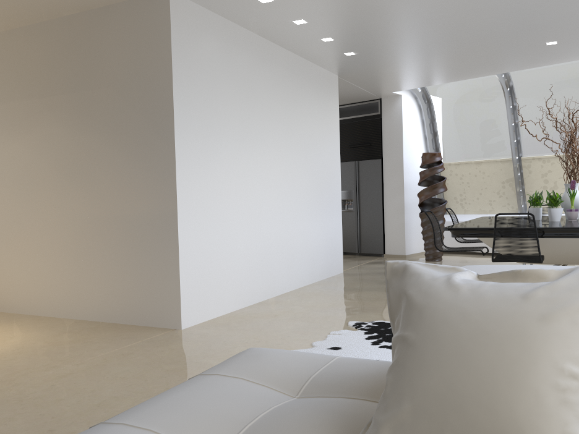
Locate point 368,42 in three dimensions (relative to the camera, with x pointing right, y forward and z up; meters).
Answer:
(0.92, 6.40, 2.03)

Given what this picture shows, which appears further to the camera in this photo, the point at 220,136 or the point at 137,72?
the point at 220,136

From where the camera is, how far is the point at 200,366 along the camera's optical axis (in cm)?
366

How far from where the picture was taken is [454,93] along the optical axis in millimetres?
9898

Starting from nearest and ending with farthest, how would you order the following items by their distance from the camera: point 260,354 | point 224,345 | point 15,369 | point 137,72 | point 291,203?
1. point 260,354
2. point 15,369
3. point 224,345
4. point 137,72
5. point 291,203

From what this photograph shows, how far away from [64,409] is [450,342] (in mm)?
2533

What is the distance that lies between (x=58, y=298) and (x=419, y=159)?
6918 mm

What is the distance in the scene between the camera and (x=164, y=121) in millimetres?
4735

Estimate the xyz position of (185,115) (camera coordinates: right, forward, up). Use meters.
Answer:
(-0.91, 4.83, 0.89)

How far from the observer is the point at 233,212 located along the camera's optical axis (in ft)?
18.0

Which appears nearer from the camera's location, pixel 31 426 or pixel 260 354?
pixel 260 354

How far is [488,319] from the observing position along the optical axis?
1.08 metres

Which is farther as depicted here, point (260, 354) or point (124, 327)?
point (124, 327)

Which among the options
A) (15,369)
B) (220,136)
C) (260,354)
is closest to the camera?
(260,354)

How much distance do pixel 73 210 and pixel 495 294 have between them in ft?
15.9

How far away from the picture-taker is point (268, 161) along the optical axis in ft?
20.2

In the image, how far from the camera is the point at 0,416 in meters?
2.88

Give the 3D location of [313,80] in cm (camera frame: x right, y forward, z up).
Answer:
(32, 728, 181)

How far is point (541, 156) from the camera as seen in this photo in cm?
929

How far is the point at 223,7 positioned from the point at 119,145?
1602mm

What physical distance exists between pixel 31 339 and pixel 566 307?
14.8 ft

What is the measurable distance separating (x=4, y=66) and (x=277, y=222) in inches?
129

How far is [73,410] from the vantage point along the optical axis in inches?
116
